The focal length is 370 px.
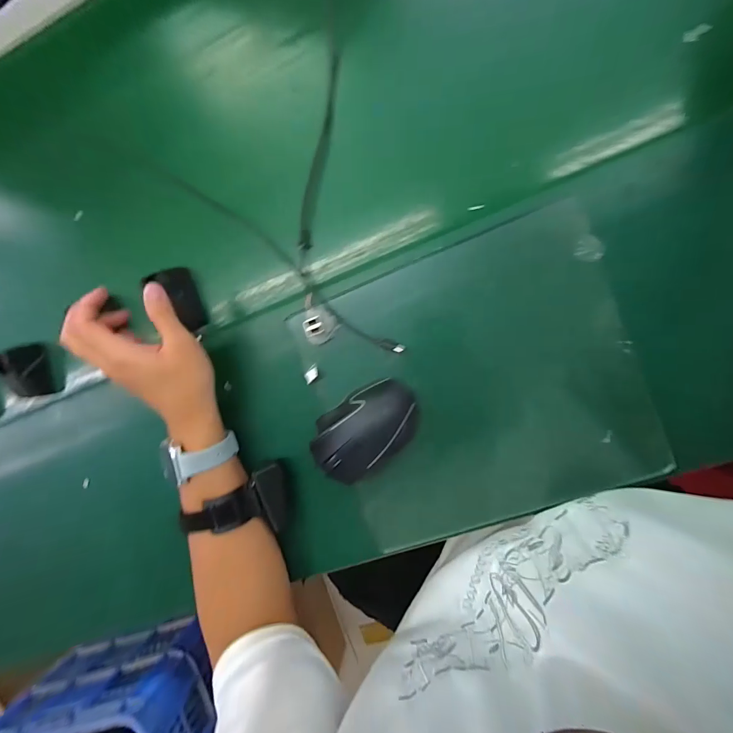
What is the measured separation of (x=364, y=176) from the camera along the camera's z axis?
19.75 inches

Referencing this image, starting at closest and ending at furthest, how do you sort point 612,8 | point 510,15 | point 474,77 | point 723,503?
point 723,503
point 612,8
point 510,15
point 474,77

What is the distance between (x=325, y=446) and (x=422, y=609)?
9.21 inches

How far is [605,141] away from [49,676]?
1.265m

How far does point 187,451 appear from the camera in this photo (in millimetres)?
353

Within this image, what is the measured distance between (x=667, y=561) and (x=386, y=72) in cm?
55.2

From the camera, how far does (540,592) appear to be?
28.1cm

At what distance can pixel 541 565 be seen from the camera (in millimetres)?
297

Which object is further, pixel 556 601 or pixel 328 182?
pixel 328 182

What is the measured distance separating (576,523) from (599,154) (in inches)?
14.78

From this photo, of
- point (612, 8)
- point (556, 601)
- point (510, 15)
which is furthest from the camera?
point (510, 15)

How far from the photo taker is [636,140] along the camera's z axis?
362 millimetres

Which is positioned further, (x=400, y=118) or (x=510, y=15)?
(x=400, y=118)

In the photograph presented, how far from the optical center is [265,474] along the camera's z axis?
381 millimetres

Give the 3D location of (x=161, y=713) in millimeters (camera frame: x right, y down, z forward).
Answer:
(-312, 529, 557)

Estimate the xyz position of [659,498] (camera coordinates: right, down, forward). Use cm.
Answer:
(21.0, 9.5, 26.1)

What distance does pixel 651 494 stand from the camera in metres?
0.273

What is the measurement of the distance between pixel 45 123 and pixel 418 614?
830 millimetres

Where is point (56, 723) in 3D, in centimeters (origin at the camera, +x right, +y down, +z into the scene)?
(-48.1, 55.4, 56.7)

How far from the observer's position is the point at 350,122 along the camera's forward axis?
476 millimetres

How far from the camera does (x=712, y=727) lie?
157mm

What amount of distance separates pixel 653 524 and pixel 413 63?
527 mm

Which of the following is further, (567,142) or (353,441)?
(567,142)
